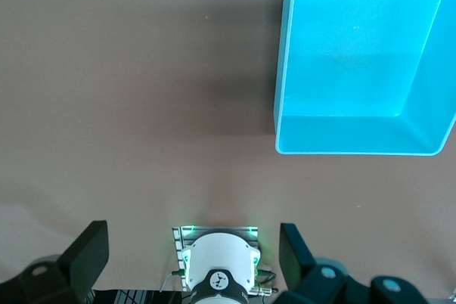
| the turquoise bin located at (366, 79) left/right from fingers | right: 25.9 centimeters |
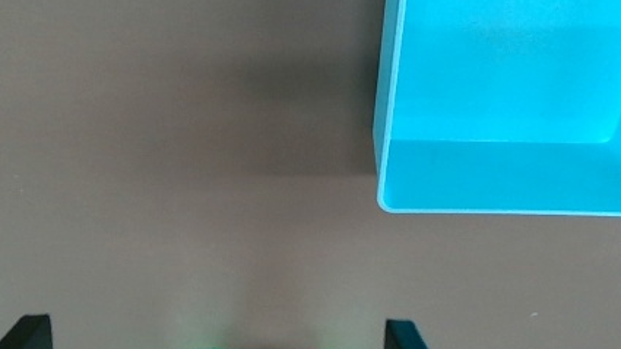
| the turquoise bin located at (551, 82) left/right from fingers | right: 26.9 centimeters |
